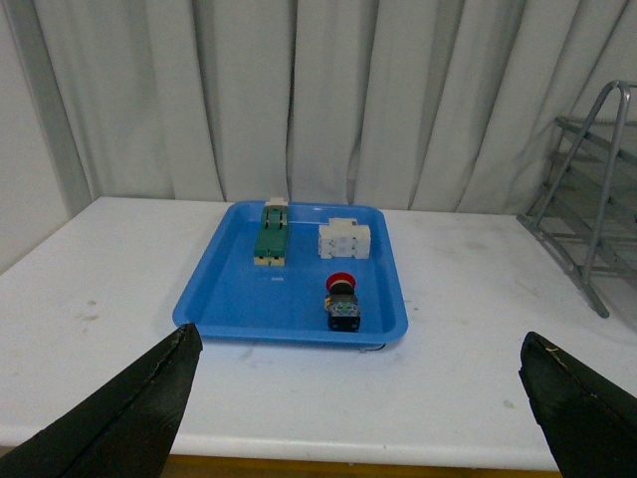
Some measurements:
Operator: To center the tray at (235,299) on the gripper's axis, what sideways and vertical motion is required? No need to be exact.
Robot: 5 inches to the left; 10 inches down.
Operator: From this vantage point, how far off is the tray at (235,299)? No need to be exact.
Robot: Approximately 20 inches.
